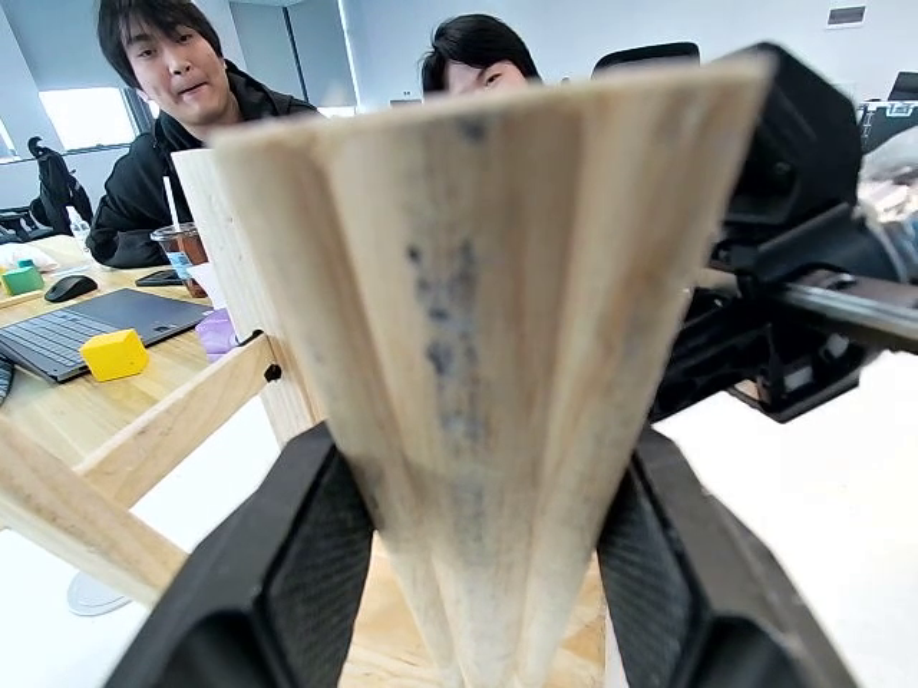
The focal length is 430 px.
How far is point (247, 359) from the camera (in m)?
0.190
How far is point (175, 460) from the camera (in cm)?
16.9
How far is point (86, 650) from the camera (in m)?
0.218
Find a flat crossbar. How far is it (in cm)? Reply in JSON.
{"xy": [172, 414], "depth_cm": 16.9}
